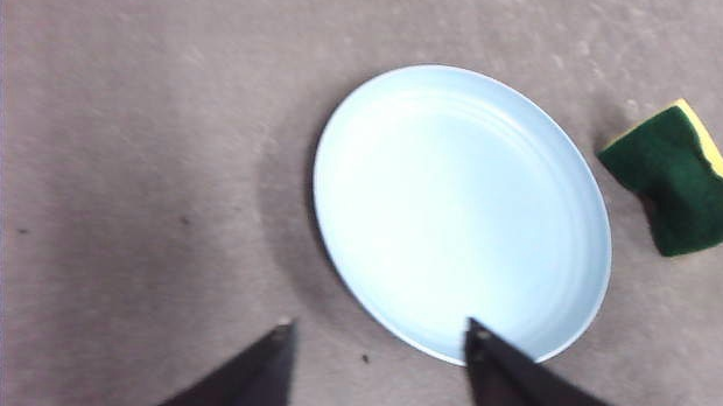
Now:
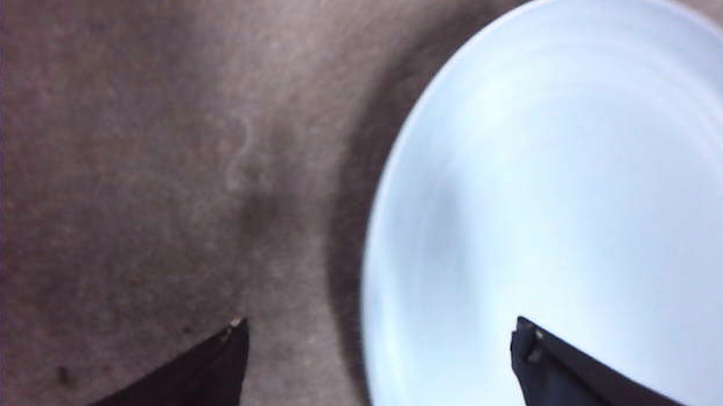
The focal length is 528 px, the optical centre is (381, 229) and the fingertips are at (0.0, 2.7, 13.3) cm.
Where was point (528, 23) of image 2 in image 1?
[398, 79]
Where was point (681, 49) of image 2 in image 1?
[491, 97]
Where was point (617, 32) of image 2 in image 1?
[452, 87]
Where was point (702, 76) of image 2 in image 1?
[506, 111]
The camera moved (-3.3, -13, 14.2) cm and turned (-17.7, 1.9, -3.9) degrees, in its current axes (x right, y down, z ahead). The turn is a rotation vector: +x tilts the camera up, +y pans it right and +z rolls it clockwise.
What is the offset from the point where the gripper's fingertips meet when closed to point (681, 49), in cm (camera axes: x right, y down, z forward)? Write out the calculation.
Same point in image 1: (491, 97)
Lens distortion: small
Without the rotation = (491, 97) rotated by (17.7, -1.9, 3.9) degrees = (502, -87)
Parallax in x = 502 - 681 = -179 px
Pixels from centre = 502 - 381 = 121 px
Depth = (focal length * move right - pixels from centre * move ahead) / parallax = (528 * (-3.3) - 121 * 14.2) / (-179) = (-1742.4 - 1718.2) / (-179) = -3460.6 / (-179) = 19.3 cm
Right of the camera = (x - centre x) * depth / focal length = (681 - 381) * 19.3 / 528 = 11.0 cm
Down from the camera = (y - centre y) * depth / focal length = (49 - 229) * 19.3 / 528 = -6.6 cm
From the fingertips = (right, down, depth) - fingertips = (11.0, -6.6, 19.3) - (0.0, 2.7, 13.3) = (11.0, -9.3, 6.0) cm
Is that point where the fingertips would close? no
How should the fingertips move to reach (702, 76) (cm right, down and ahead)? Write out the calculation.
Same point in image 1: (506, 111)
Lens distortion: small
Without the rotation = (506, 111) rotated by (17.7, -1.9, 3.9) degrees = (517, -68)
Parallax in x = 517 - 702 = -185 px
Pixels from centre = 517 - 381 = 136 px
Depth = (focal length * move right - pixels from centre * move ahead) / parallax = (528 * (-3.3) - 136 * 14.2) / (-185) = (-1742.4 - 1931.2) / (-185) = -3673.6 / (-185) = 19.9 cm
Right of the camera = (x - centre x) * depth / focal length = (702 - 381) * 19.9 / 528 = 12.1 cm
Down from the camera = (y - centre y) * depth / focal length = (76 - 229) * 19.9 / 528 = -5.8 cm
From the fingertips = (right, down, depth) - fingertips = (12.1, -5.8, 19.9) - (0.0, 2.7, 13.3) = (12.1, -8.5, 6.6) cm
Is that point where the fingertips would close? no
